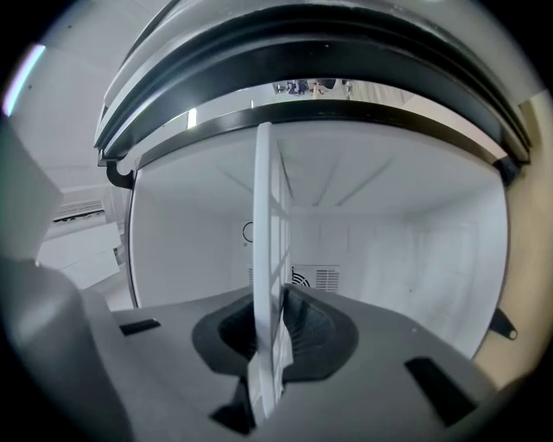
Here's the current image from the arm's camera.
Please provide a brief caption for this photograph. Gripper at an open white compartment
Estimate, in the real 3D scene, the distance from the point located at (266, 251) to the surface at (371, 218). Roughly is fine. 10 inches
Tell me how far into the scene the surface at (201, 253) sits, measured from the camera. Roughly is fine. 8 inches
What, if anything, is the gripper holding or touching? A white slatted panel
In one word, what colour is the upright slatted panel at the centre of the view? White
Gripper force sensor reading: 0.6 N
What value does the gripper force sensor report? The gripper force sensor reports 0.6 N.
